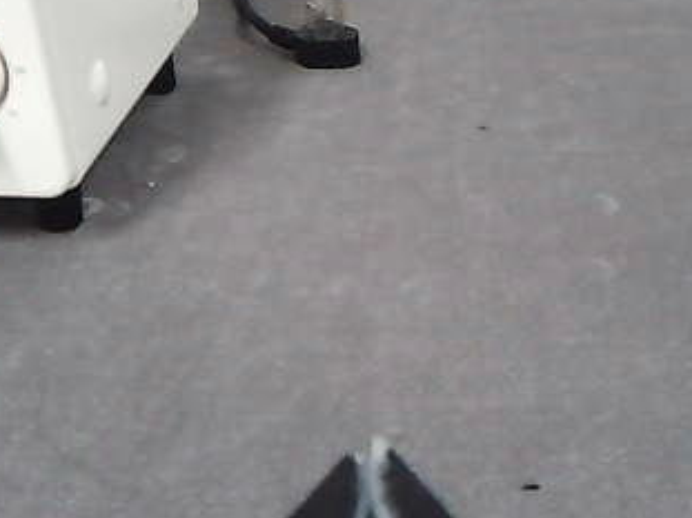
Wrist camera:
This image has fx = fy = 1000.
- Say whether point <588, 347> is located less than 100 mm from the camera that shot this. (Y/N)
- N
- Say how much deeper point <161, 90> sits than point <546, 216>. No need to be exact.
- 118 mm
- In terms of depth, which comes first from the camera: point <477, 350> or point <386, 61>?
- point <477, 350>
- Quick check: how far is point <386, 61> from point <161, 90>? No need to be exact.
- 128 mm
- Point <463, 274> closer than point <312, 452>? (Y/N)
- N
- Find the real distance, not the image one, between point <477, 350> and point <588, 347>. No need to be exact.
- 39 mm
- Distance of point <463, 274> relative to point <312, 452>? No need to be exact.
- 112 mm
